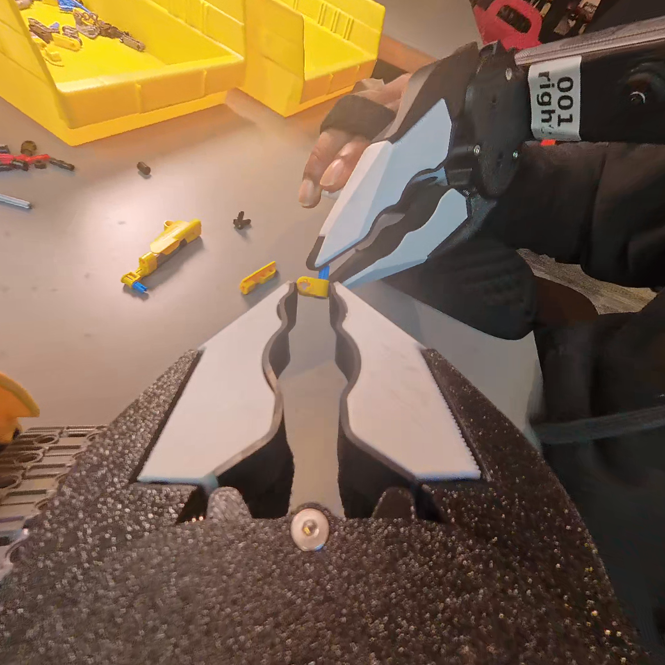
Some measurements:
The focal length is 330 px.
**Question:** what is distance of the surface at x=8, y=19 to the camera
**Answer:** about 187 millimeters

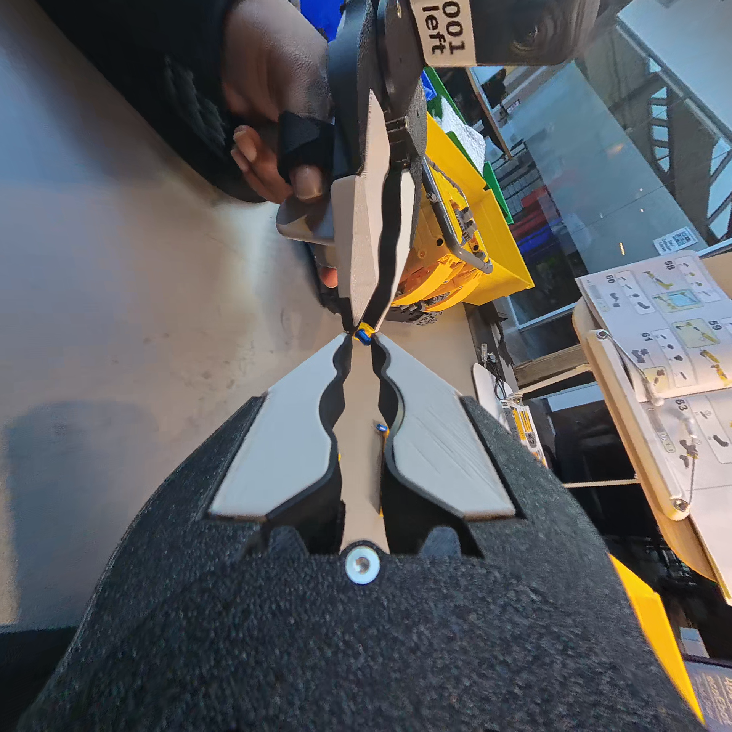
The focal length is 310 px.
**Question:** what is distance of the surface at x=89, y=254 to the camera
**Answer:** about 153 millimeters

